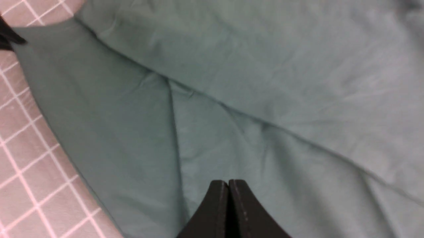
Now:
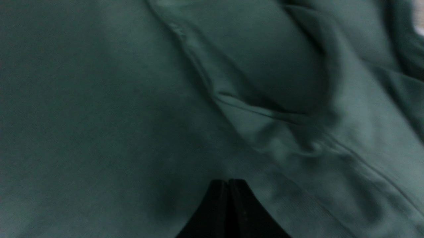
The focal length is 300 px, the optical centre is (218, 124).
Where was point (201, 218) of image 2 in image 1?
on the gripper
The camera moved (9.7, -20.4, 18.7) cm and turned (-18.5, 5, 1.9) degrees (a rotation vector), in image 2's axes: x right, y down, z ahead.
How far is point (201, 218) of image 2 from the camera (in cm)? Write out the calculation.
Match in image 1: it moves with the camera, so can't triangulate
Estimated depth ≈ 8.6 cm
